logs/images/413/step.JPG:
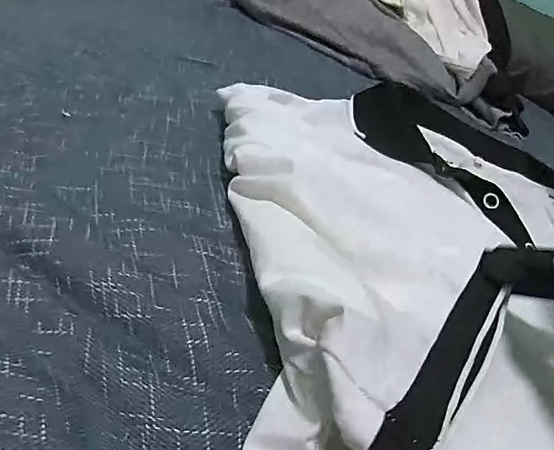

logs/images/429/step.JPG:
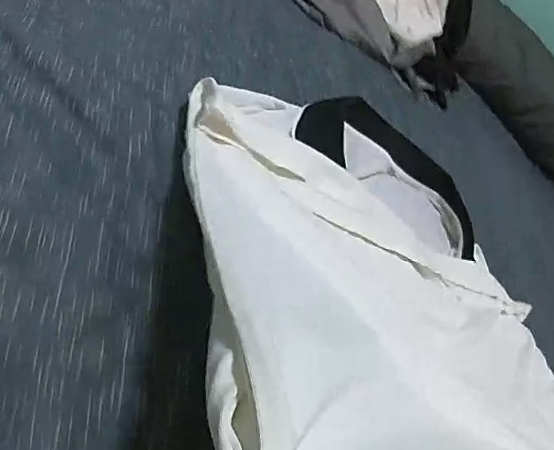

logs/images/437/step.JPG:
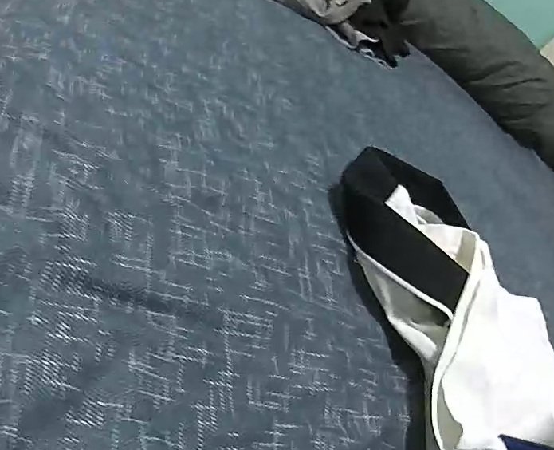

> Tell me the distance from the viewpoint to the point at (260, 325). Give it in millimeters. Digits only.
189
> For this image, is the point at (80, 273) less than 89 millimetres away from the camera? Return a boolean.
False
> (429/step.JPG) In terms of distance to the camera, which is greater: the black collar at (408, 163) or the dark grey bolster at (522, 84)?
dark grey bolster
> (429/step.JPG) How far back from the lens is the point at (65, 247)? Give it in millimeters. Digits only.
222
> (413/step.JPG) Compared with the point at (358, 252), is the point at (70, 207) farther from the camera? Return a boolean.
False
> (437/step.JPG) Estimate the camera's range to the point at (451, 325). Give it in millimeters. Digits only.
208
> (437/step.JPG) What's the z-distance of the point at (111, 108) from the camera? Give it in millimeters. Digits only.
222
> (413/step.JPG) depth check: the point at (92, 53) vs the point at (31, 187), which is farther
point at (92, 53)
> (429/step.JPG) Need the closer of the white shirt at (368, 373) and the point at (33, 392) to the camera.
point at (33, 392)
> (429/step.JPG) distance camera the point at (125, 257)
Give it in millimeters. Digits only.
241
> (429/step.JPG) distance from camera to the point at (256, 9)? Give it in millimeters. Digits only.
504
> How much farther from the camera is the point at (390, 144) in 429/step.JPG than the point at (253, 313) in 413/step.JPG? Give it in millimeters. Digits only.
286
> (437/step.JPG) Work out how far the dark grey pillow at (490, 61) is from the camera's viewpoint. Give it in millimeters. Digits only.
894
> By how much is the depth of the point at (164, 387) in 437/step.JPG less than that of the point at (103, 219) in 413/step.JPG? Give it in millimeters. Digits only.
27
